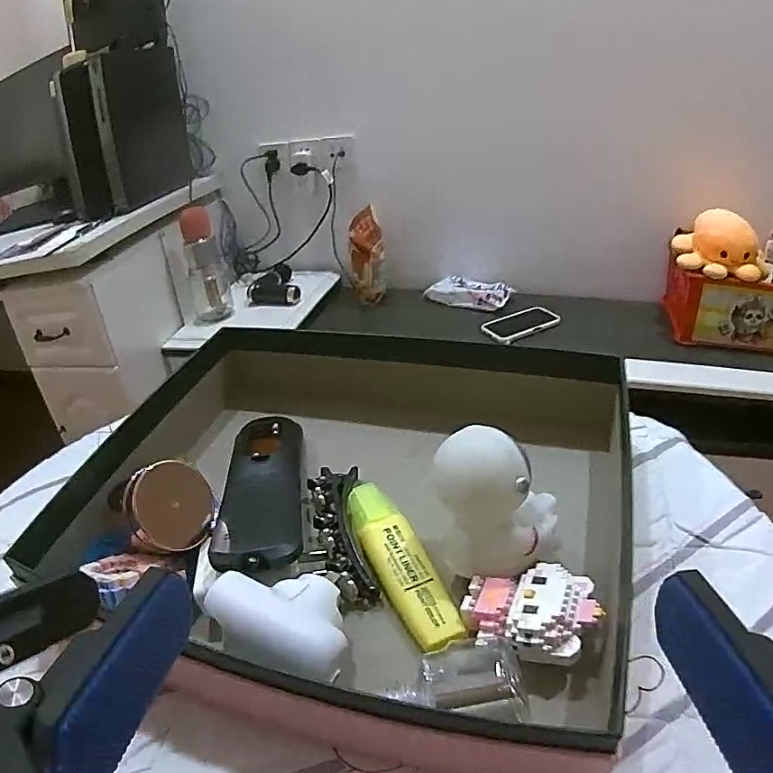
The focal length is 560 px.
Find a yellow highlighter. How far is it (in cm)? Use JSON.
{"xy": [404, 566], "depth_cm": 25.3}
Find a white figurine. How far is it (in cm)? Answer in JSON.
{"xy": [490, 494], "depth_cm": 23.2}
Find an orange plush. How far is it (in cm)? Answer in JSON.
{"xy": [724, 251], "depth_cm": 93.3}
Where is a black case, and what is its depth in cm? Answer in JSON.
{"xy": [260, 494], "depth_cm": 27.4}
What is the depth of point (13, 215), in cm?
128.8
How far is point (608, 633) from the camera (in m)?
0.205
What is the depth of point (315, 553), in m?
0.262
